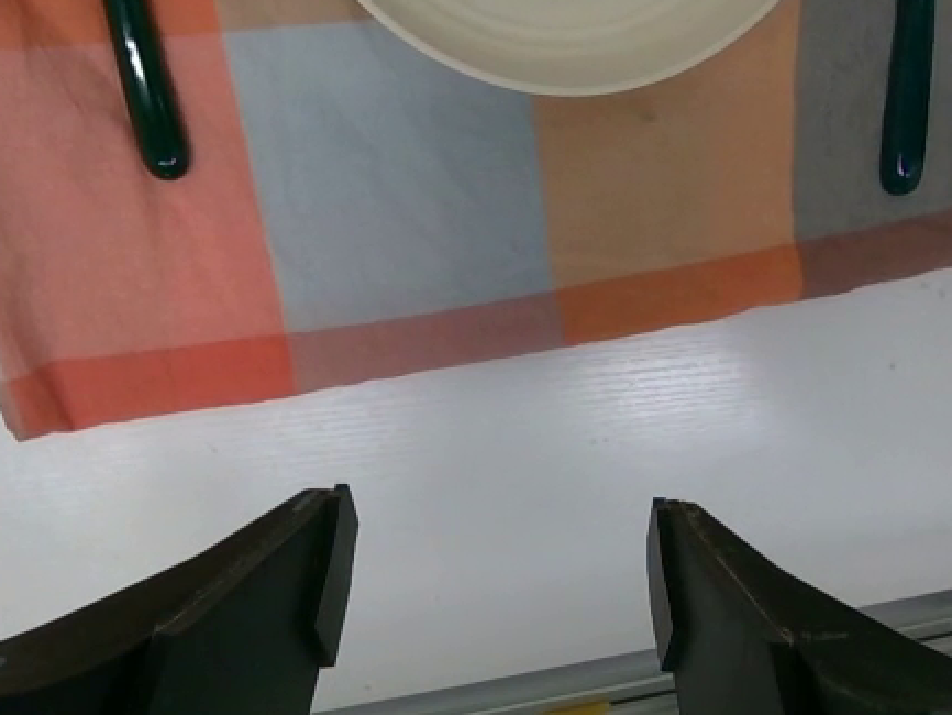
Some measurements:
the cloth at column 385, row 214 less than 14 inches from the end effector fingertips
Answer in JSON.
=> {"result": true}
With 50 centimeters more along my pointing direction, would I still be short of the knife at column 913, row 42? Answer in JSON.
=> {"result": false}
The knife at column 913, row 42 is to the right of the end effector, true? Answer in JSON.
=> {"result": true}
